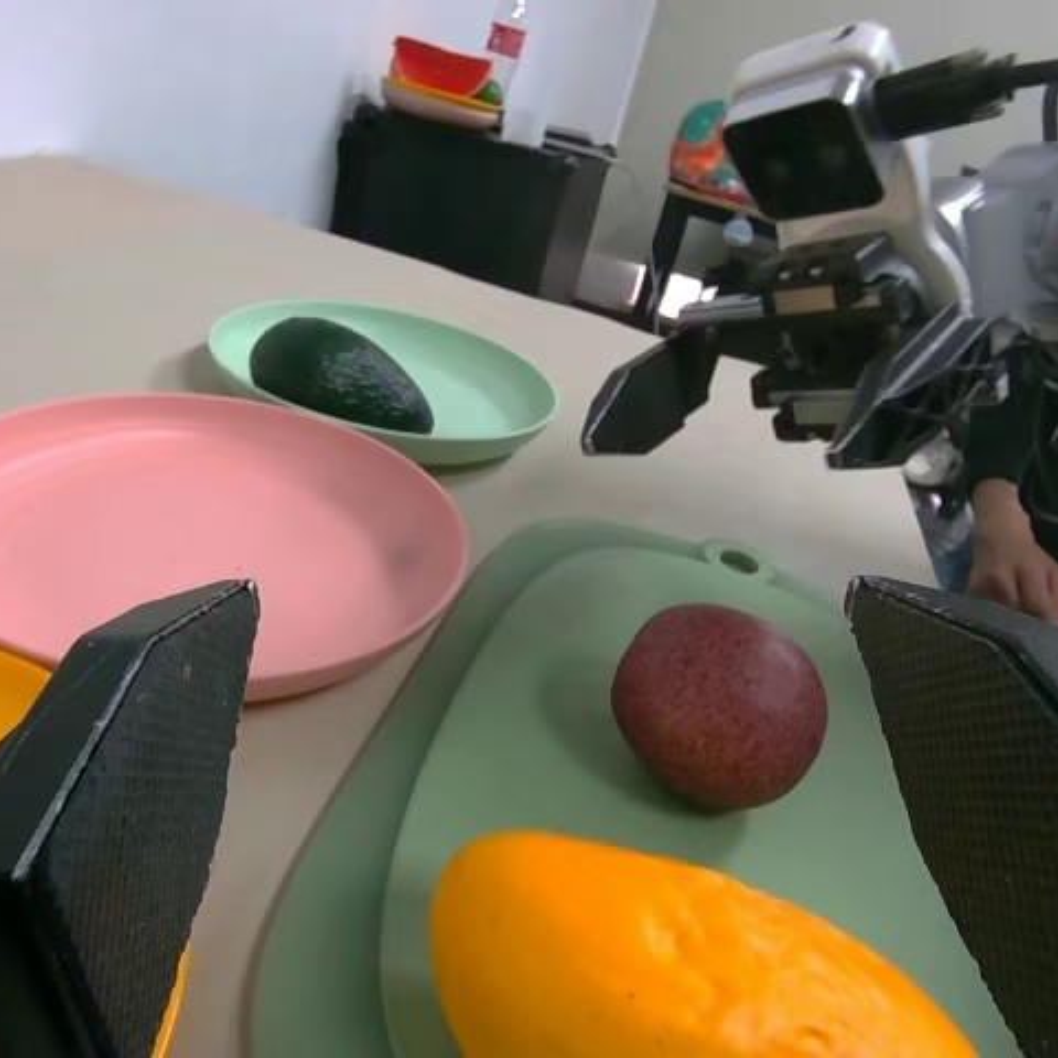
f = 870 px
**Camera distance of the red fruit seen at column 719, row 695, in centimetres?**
23.5 cm from the camera.

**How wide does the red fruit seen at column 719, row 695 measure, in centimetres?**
6.0 cm or so.

